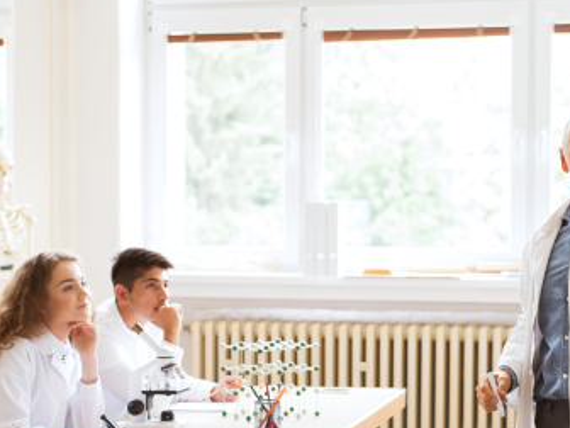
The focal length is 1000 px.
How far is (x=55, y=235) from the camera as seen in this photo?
4625 millimetres

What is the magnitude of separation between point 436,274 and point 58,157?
1791 millimetres

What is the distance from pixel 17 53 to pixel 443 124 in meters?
1.96

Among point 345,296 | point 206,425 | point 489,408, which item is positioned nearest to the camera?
point 489,408

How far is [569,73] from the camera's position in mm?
4381

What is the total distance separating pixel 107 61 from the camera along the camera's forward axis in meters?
4.61

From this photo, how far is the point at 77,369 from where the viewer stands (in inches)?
116

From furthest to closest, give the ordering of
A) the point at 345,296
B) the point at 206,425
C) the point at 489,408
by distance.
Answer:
the point at 345,296, the point at 206,425, the point at 489,408

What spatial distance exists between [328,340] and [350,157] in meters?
0.90

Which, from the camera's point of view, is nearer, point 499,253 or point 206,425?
point 206,425

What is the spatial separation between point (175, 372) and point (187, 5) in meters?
2.42

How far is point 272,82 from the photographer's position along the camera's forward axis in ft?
15.6

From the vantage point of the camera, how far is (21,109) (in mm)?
4649

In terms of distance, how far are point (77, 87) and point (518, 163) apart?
2015mm

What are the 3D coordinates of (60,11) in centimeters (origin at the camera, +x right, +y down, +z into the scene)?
(-102, -92, 466)

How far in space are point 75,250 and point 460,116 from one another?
1853mm

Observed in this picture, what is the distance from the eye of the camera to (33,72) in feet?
15.2

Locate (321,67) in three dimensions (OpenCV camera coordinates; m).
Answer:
(0.17, -0.68, 4.68)

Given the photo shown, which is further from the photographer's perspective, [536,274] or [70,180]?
[70,180]

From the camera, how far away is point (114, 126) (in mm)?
4581

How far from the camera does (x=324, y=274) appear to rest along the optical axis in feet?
14.4

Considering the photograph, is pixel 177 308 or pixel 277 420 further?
pixel 177 308

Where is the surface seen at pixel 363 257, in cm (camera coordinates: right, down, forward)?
(36, 20, 461)
